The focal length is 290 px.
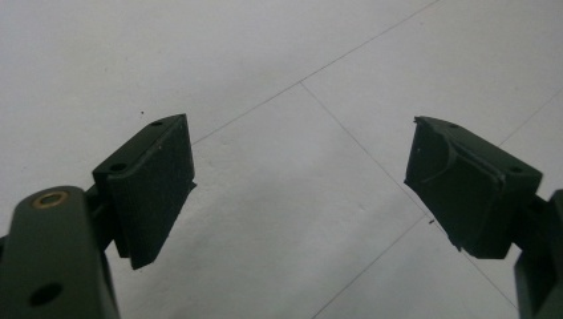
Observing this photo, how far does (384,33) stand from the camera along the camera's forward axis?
0.587 feet

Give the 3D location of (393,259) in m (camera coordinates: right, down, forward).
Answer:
(0.048, 0.042, 0.120)

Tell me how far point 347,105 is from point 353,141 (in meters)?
0.022

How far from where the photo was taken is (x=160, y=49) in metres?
0.163

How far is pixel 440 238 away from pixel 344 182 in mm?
47

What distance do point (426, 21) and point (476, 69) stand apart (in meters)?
0.045

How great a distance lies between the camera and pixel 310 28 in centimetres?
17.7

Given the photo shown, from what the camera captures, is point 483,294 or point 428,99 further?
point 428,99

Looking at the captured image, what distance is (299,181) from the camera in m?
0.133

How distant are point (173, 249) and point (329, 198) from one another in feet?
0.230

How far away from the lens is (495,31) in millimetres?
186

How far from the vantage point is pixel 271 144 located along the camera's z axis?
0.141 metres

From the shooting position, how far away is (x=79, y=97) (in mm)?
145

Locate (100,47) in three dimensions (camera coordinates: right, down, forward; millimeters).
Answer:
(-102, -63, 161)

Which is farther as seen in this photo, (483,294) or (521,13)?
(521,13)

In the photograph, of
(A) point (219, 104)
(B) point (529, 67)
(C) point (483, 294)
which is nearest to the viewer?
(C) point (483, 294)

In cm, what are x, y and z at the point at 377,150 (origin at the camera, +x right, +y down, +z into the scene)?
(4.8, -0.4, 14.3)

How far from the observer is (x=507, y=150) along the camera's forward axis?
0.147 metres

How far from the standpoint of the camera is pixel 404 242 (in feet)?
0.405

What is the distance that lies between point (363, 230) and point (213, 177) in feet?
0.232

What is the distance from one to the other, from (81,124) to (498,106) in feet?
0.721

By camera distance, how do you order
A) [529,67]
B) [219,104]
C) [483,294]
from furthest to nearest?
[529,67]
[219,104]
[483,294]

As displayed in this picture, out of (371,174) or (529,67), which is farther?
(529,67)
